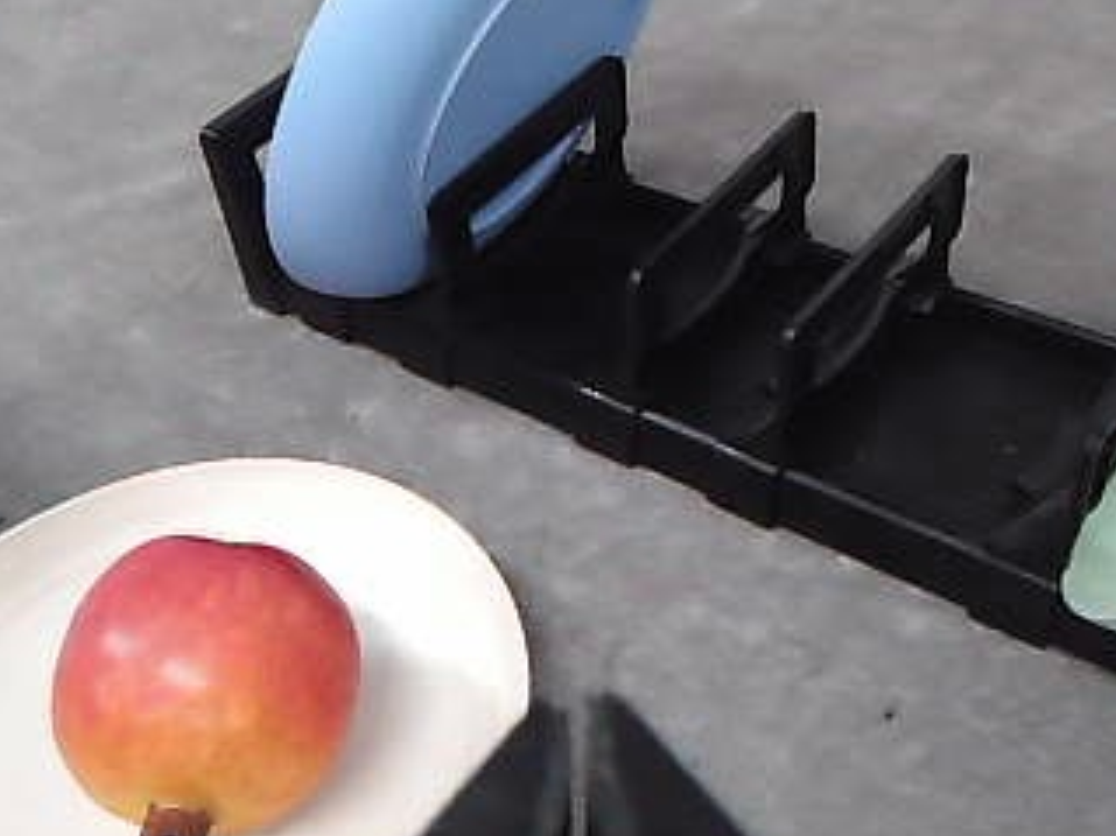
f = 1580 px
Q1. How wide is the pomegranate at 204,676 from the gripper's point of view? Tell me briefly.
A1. In reality, the pomegranate at 204,676 is 8cm wide.

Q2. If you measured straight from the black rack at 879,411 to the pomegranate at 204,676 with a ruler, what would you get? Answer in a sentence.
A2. Measured point to point, the black rack at 879,411 and the pomegranate at 204,676 are 23cm apart.

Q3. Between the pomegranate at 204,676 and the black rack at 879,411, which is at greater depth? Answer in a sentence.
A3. Of the two, the pomegranate at 204,676 and the black rack at 879,411, the farther is the black rack.

